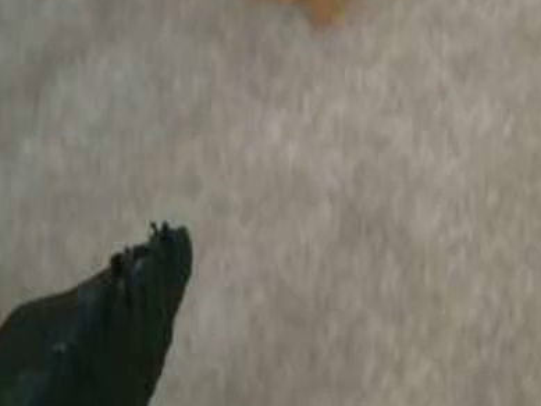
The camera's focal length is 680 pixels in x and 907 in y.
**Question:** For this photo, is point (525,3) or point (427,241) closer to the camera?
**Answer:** point (427,241)

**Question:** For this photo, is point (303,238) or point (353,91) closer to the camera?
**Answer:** point (303,238)

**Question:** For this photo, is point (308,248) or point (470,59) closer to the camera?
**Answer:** point (308,248)

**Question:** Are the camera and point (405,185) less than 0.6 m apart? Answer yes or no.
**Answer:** yes

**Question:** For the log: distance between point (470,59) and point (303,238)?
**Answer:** 0.155 m

